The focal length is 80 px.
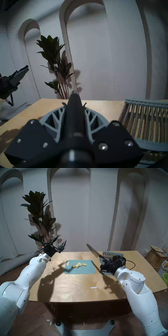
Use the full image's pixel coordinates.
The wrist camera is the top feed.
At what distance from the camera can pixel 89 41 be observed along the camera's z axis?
4.907ft

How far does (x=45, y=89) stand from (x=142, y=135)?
233.0 cm

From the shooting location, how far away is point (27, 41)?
1.86 meters

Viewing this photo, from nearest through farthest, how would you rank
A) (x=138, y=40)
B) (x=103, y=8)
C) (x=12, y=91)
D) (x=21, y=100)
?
(x=12, y=91), (x=138, y=40), (x=103, y=8), (x=21, y=100)

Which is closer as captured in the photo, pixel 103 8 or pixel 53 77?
pixel 103 8

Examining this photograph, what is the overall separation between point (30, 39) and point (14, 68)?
0.98m

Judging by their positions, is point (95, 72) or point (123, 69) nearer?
point (123, 69)

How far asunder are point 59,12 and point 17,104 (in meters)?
2.56

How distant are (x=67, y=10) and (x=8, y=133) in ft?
6.60

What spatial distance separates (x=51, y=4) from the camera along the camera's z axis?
1.23 meters

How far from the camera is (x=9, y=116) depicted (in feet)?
5.09

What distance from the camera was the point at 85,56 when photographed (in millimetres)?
1607

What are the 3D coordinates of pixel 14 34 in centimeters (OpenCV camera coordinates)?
(-178.9, -130.2, 168.7)

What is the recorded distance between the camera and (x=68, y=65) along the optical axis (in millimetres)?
1470

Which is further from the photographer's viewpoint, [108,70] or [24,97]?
[24,97]

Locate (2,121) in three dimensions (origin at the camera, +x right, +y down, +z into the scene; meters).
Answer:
(-2.040, 0.974, 1.559)

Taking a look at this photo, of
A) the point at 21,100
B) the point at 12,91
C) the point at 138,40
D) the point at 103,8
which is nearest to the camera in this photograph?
the point at 12,91

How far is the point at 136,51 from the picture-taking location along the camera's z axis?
1170 mm

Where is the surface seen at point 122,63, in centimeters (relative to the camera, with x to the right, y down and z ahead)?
(60.6, -31.0, 128.7)

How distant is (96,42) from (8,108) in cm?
256.2

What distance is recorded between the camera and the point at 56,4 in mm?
1213

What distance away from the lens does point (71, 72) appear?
5.594ft

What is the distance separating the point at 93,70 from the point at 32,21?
1839 mm
